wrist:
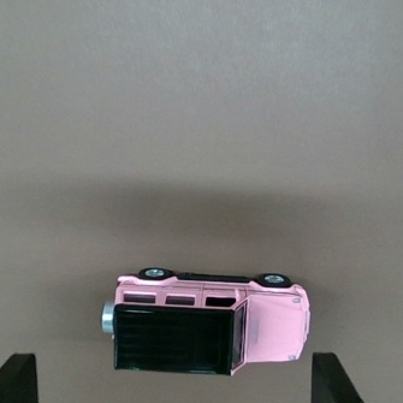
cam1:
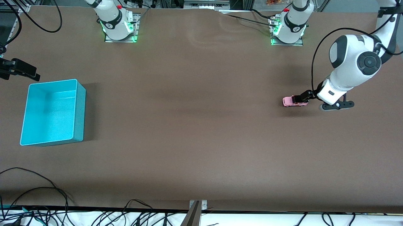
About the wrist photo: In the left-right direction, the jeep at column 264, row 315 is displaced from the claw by 4.7 cm right.
